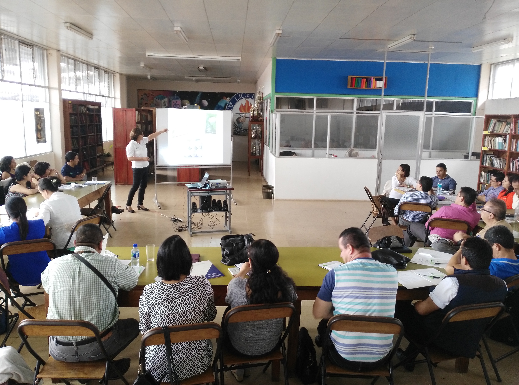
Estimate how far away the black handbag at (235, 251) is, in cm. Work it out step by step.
Endpoints: (220, 240), (254, 240)
Real size ≈ 25.8 cm
Size in the image = 254 − 220 = 34 px
Focal length ≈ 380 px
Distance from the camera = focal length × real size / size in the image = 380 × 25.8 / 34 = 288.4 cm
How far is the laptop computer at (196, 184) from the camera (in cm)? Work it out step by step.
Endpoints: (187, 187), (208, 174)
Real size ≈ 38.7 cm
Size in the image = √((208 − 187)² + (187 − 174)²) = 25 px
Distance from the camera = focal length × real size / size in the image = 380 × 38.7 / 25 = 588.2 cm
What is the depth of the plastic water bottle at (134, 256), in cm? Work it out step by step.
Endpoints: (135, 243), (135, 266)
Real size ≈ 17.3 cm
Size in the image = 266 − 243 = 23 px
Distance from the camera = focal length × real size / size in the image = 380 × 17.3 / 23 = 285.8 cm
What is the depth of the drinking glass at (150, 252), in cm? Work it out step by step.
Endpoints: (150, 243), (150, 261)
Real size ≈ 13.2 cm
Size in the image = 261 − 243 = 18 px
Distance from the camera = focal length × real size / size in the image = 380 × 13.2 / 18 = 278.7 cm
